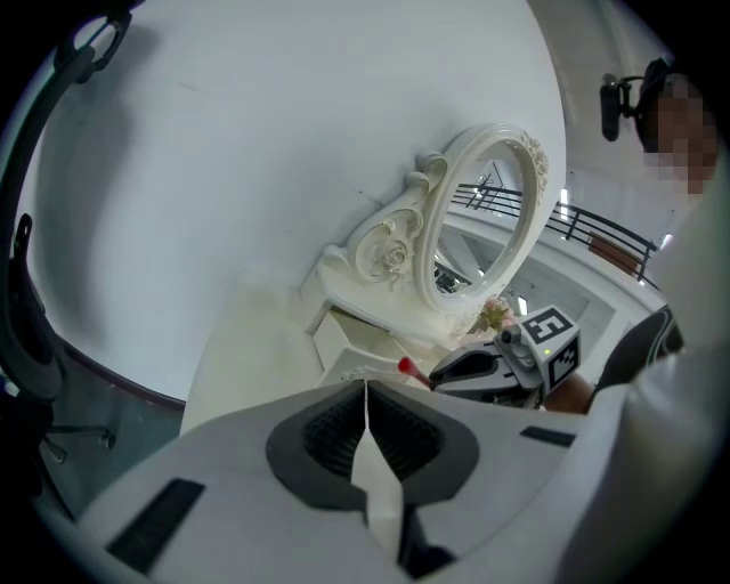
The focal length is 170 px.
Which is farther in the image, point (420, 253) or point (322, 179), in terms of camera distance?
point (420, 253)

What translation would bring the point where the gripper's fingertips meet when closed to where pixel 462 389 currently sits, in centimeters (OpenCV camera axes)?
(10.8, 6.0, 6.2)

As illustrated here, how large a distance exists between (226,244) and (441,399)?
0.394 metres

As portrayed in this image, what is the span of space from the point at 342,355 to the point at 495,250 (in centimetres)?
413.2

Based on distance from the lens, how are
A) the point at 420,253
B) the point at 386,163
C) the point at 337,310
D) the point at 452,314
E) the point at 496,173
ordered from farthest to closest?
the point at 496,173 > the point at 452,314 > the point at 420,253 > the point at 386,163 > the point at 337,310

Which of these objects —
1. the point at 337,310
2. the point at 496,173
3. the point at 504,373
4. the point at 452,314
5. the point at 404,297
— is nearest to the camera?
the point at 504,373

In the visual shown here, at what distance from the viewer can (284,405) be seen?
2.75 inches

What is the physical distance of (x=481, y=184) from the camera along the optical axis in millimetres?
3653

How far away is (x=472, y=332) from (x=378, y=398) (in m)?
0.740

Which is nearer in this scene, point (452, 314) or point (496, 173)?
point (452, 314)

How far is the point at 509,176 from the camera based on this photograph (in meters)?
3.226

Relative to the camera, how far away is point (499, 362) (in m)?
0.183

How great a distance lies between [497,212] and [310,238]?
492.8 cm

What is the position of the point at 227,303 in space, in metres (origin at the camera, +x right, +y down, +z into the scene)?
(-0.197, 0.015, 0.210)

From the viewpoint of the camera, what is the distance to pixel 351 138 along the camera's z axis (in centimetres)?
26.1

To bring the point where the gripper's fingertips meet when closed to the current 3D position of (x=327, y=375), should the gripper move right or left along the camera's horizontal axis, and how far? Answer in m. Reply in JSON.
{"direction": "left", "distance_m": 0.050}

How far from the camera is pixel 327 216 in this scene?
32.1 cm

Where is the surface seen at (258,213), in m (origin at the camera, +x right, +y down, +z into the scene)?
(-0.196, -0.148, 0.273)

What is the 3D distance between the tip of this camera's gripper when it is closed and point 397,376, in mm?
147

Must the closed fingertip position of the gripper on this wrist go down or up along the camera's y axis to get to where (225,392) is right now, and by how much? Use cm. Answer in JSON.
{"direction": "down", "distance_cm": 4.0}

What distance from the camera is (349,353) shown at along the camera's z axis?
18.5 cm

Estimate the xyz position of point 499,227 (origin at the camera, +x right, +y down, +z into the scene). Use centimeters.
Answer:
(238.4, -117.8, 248.9)

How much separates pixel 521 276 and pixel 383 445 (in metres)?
4.353

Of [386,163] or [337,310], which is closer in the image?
[337,310]

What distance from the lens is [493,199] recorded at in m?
3.445

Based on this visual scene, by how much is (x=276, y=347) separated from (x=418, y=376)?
187mm

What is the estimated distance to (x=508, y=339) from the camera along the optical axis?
0.187m
